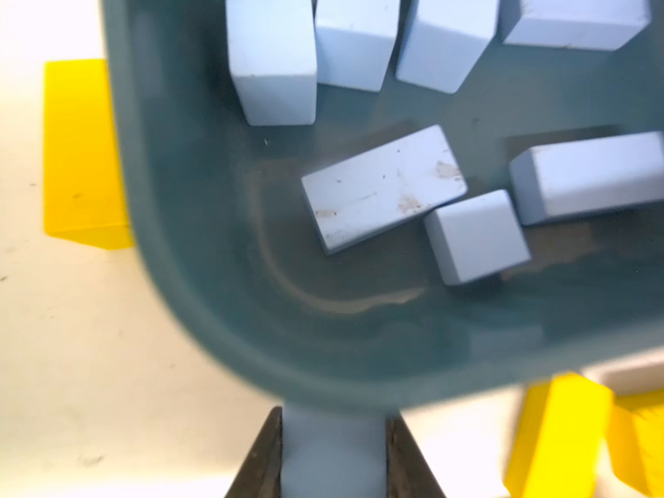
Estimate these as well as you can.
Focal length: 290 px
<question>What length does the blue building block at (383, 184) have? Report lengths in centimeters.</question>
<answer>6</answer>
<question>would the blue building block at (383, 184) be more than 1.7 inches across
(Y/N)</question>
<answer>N.</answer>
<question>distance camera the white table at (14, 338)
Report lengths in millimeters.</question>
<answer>112</answer>
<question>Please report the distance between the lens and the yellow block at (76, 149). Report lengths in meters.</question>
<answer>0.10</answer>
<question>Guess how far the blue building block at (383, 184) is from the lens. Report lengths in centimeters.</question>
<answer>11</answer>
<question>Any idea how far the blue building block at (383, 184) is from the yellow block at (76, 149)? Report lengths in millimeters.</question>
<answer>105</answer>
